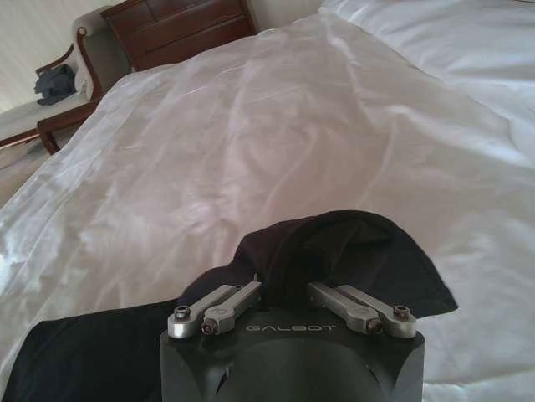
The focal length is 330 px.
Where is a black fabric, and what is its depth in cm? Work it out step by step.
Position in the image: (54, 84)
Edges: (38, 93), (74, 75)
Apparent size = √((74 - 38)² + (93 - 75)²) = 40 px
Actual size ≈ 38.3 cm
Depth = focal length · actual size / apparent size = 330 · 38.3 / 40 = 316.0 cm
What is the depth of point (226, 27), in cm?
272.8
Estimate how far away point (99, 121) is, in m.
1.176
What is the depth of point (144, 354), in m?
0.375
